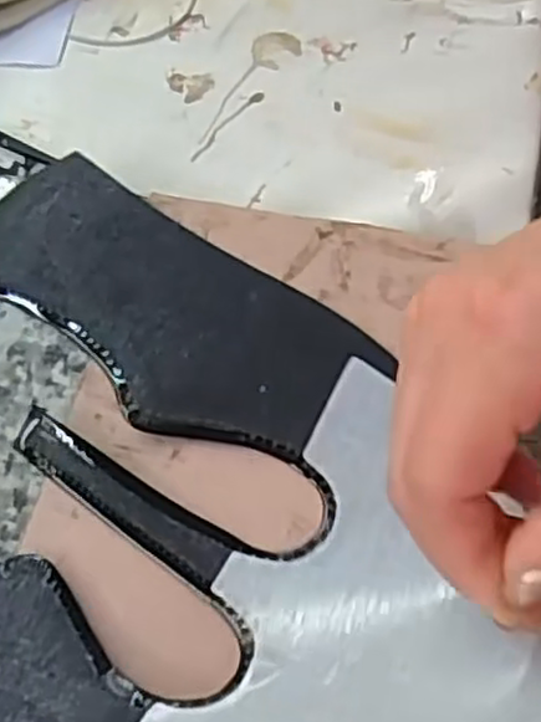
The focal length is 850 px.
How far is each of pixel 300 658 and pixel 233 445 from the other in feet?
0.24

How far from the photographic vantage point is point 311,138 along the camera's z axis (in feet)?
1.29

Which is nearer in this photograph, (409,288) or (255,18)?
(409,288)

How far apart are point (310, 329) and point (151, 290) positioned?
0.06 meters

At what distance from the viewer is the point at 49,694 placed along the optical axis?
0.841ft

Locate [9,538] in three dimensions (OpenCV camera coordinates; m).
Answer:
(-0.088, 0.059, 0.287)

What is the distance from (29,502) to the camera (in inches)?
11.50

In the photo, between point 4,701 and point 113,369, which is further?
point 113,369

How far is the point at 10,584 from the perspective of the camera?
0.905 feet

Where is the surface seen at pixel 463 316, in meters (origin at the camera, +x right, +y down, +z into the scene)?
(0.044, -0.011, 0.199)

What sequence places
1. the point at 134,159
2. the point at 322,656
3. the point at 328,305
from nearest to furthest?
the point at 322,656, the point at 328,305, the point at 134,159

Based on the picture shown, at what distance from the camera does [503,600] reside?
213 mm

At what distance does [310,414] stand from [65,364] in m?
0.09

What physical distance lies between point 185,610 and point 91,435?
7.0 cm

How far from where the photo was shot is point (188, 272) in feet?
1.08

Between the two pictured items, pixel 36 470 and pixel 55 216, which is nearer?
pixel 36 470

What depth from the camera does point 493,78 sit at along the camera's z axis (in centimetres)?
40.6

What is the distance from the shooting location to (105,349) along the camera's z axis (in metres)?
0.32

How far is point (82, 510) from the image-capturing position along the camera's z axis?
290 millimetres

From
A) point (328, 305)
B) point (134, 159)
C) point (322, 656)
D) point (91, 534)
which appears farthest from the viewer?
point (134, 159)

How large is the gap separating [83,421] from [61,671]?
8.4 centimetres

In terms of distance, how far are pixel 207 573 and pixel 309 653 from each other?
0.04 meters

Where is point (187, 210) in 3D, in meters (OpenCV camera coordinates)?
(-0.035, -0.062, 0.345)
